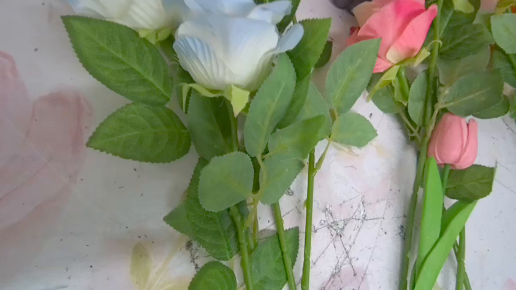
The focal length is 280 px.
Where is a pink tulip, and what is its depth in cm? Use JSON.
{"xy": [454, 137], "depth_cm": 23.0}
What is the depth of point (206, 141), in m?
0.184
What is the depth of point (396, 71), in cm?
24.3
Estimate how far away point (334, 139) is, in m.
0.227
